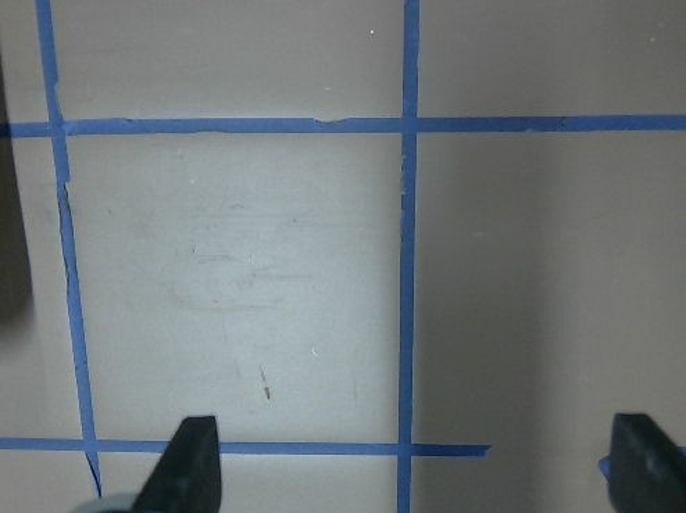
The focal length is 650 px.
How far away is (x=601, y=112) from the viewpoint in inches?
16.60

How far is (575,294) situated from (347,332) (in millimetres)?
162

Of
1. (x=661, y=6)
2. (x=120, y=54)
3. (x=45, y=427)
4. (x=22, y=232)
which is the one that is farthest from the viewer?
(x=45, y=427)

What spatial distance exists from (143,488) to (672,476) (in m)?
0.093

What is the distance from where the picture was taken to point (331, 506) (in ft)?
1.626

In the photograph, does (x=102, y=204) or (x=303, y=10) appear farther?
(x=102, y=204)

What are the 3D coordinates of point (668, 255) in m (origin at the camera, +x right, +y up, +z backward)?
(0.223, 0.001, -0.437)

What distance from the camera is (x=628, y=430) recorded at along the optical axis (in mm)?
131

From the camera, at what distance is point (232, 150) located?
1.461 ft

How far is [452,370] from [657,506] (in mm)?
352

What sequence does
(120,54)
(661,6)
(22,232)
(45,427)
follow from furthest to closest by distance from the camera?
(45,427)
(22,232)
(120,54)
(661,6)

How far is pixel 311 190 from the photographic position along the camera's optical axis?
447mm

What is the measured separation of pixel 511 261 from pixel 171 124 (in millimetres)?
250

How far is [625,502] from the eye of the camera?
0.132 meters

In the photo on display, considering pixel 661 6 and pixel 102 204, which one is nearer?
pixel 661 6

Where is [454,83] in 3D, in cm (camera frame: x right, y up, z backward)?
(7.3, 11.3, -42.5)

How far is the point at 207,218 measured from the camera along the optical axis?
0.456m

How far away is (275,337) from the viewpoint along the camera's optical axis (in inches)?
18.54

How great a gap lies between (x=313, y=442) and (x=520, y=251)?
0.208m

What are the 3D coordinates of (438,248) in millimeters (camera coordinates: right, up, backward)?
(66, 5, -449)

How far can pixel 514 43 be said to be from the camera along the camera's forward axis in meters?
0.417

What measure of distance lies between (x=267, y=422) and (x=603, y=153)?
0.305m
